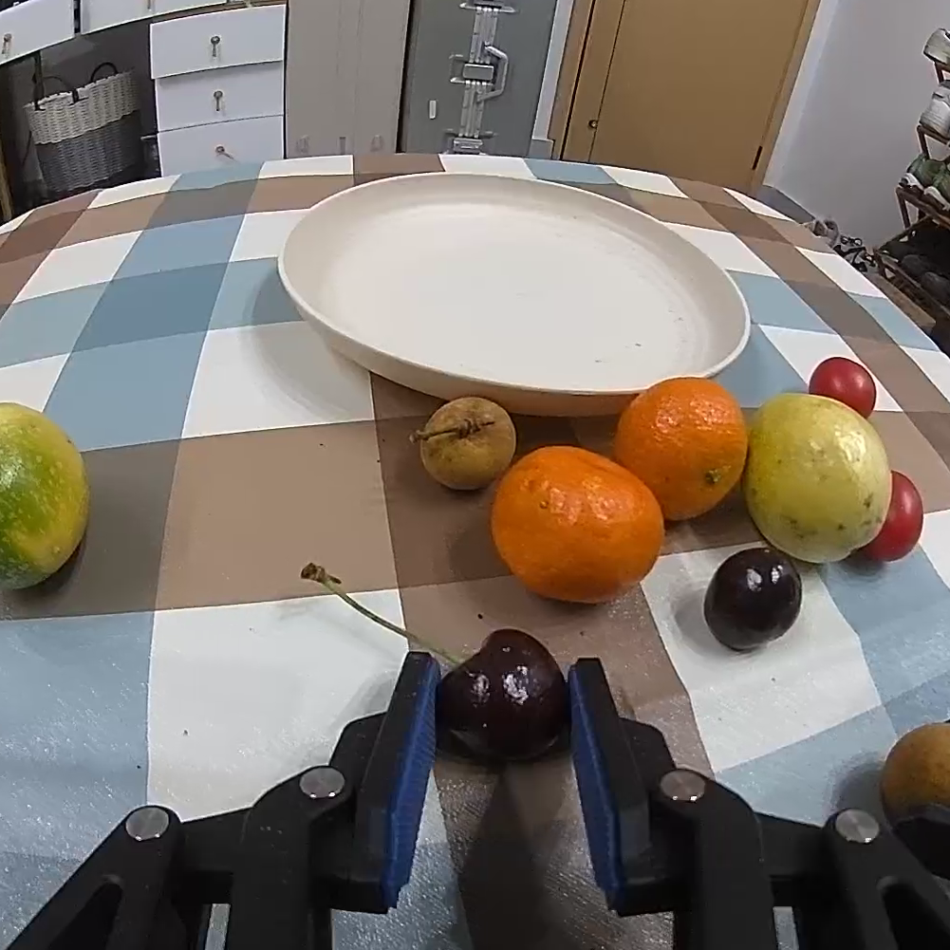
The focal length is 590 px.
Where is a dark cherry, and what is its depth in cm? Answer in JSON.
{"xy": [505, 687], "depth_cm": 13.3}
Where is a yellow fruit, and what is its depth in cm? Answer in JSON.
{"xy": [818, 478], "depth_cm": 17.5}
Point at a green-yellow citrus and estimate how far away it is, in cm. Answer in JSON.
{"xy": [11, 494], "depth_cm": 12.2}
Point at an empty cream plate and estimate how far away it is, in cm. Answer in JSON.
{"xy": [367, 345], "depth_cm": 19.9}
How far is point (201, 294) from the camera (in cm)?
27.0
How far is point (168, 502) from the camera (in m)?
0.18
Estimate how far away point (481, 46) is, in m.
1.24
